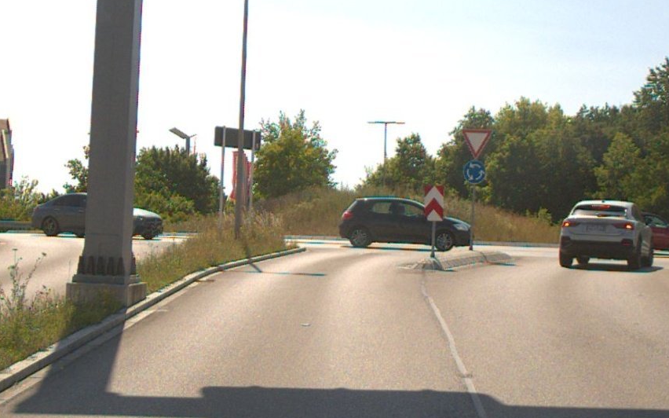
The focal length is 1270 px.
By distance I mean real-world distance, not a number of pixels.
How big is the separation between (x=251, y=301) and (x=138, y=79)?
339 centimetres

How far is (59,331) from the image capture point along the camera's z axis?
41.2 ft

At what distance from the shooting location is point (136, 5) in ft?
54.1

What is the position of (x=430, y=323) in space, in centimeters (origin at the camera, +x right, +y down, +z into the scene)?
(114, 130, 1524)

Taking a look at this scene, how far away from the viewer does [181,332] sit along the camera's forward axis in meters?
13.9

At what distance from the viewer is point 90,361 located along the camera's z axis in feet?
37.5

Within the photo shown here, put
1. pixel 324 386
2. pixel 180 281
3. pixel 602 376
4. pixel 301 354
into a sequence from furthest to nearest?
pixel 180 281, pixel 301 354, pixel 602 376, pixel 324 386

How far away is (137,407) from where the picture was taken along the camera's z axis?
9.10 m

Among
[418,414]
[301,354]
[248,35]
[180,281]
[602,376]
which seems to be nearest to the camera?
[418,414]

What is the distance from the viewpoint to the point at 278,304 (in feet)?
57.6

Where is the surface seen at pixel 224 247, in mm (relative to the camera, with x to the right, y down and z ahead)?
(-2453, 813, 28022)

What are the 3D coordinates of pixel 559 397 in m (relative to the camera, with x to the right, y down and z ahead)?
(1.74, 1.39, 9.98)

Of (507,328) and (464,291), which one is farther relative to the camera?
(464,291)

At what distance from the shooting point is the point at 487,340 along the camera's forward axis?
44.9 feet

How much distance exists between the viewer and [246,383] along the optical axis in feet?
34.3

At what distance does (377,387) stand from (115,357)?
9.05ft

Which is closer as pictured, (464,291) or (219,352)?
(219,352)

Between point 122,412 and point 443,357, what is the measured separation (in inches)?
164

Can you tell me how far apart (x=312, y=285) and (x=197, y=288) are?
86.8 inches

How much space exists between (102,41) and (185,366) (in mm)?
6477

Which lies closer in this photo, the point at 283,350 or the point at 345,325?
the point at 283,350

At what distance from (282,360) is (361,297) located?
23.8ft

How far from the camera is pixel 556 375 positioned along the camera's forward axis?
11234 millimetres
